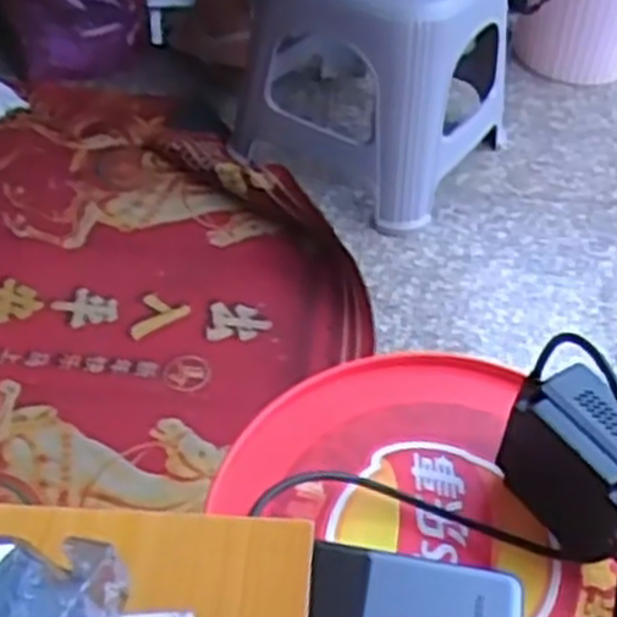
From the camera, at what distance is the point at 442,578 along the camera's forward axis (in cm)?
45.5

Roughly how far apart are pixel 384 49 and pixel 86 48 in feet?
1.69

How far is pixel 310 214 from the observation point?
1.11 m

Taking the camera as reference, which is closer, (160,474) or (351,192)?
(160,474)

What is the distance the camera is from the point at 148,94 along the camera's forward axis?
1.41m

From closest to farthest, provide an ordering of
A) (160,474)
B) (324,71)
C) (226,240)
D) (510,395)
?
(510,395) → (160,474) → (226,240) → (324,71)

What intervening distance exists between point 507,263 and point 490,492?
68.0 cm

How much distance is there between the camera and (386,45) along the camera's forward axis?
107.2 centimetres

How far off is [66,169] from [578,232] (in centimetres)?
69.7

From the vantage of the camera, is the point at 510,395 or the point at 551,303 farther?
the point at 551,303

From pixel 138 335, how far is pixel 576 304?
20.65 inches

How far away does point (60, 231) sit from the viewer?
1188mm

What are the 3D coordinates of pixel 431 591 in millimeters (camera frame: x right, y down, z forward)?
(58, 133, 449)

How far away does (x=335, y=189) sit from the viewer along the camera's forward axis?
128.7 centimetres

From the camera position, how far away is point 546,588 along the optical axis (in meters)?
0.50

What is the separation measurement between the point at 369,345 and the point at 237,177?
301 millimetres

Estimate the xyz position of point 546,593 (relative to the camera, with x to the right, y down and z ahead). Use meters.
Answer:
(0.126, 0.151, 0.502)

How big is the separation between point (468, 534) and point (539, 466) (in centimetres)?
5.5

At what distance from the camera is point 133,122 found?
1.37 meters

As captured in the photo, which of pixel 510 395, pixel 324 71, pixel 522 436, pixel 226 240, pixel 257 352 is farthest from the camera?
pixel 324 71

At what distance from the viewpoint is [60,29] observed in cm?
136.1

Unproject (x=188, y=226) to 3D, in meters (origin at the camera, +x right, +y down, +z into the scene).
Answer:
(-0.153, -0.105, 1.220)

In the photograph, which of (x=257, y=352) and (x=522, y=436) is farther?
(x=257, y=352)
